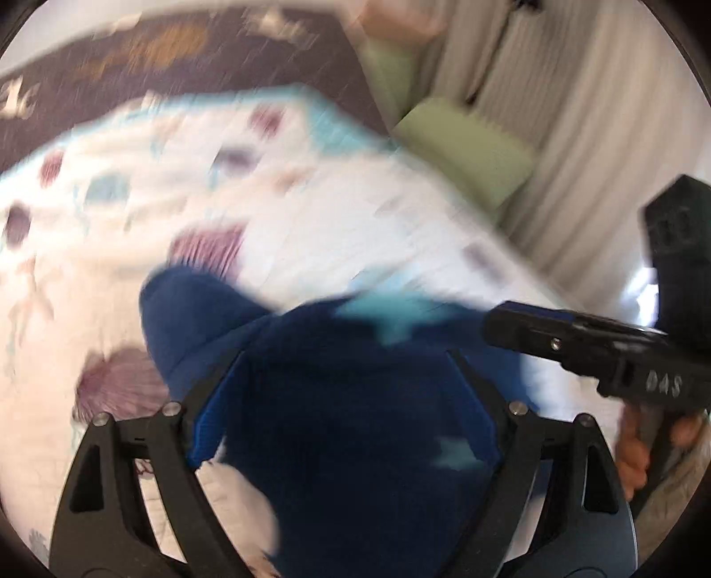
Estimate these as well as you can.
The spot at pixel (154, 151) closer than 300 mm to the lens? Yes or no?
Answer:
no
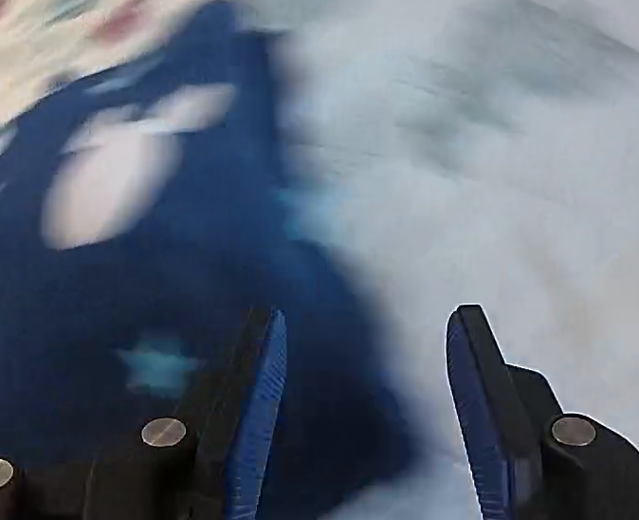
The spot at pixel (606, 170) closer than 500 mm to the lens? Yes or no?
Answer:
yes
